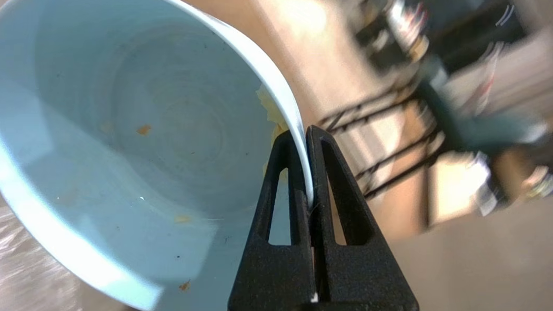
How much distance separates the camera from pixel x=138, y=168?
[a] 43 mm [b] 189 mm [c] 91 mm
[b]

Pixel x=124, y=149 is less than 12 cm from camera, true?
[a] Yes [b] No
[b]

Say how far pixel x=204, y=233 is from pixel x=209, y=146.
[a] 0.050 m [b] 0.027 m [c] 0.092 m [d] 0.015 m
[a]

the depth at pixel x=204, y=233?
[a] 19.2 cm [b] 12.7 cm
[a]

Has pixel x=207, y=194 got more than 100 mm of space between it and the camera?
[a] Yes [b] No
[a]

